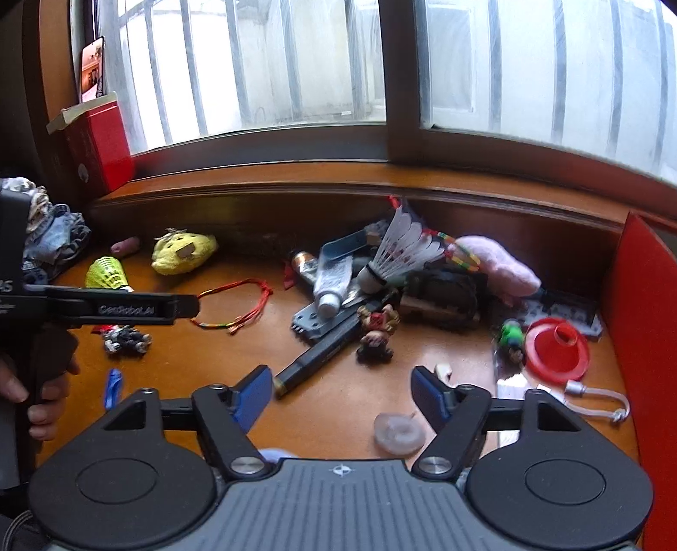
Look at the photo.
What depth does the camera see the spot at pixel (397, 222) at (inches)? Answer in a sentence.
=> The depth of the spot at pixel (397, 222) is 11.0 inches.
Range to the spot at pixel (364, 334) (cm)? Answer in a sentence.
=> In camera coordinates, the spot at pixel (364, 334) has a depth of 28.2 centimetres.
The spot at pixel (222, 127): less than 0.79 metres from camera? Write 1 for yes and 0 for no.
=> 1
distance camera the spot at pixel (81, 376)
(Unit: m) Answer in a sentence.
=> Along the camera's viewing axis, the spot at pixel (81, 376) is 0.258 metres out.
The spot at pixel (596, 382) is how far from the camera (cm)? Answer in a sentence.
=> In camera coordinates, the spot at pixel (596, 382) has a depth of 20.5 centimetres.
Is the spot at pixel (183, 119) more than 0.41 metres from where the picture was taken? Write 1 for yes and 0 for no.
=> 1
